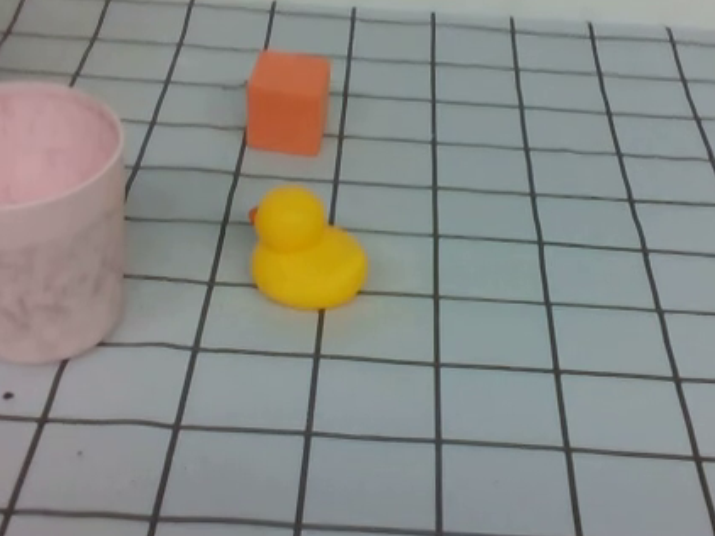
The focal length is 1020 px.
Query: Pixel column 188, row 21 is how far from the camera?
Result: About 55.4 centimetres
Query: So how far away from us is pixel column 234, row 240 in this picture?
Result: About 42.7 centimetres
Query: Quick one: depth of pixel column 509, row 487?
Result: About 34.2 centimetres
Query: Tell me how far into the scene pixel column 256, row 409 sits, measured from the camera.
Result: About 36.0 centimetres
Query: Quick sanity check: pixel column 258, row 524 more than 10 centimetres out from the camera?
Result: Yes
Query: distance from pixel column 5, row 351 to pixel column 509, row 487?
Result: About 18.3 centimetres
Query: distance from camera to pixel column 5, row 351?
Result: About 37.0 centimetres
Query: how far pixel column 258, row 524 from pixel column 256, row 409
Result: About 4.7 centimetres
